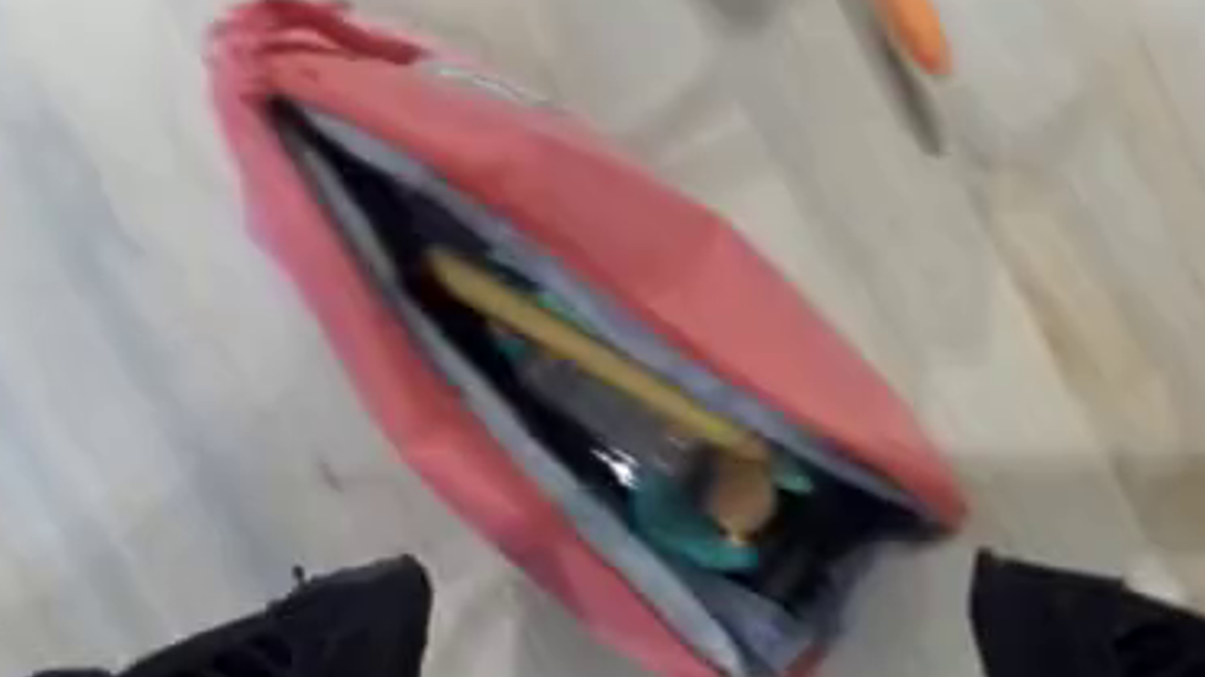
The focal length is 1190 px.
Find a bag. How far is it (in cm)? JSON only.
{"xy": [584, 367], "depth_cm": 32.7}
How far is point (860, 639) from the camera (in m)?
0.37
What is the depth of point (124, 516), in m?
0.38
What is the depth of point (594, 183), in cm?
29.1
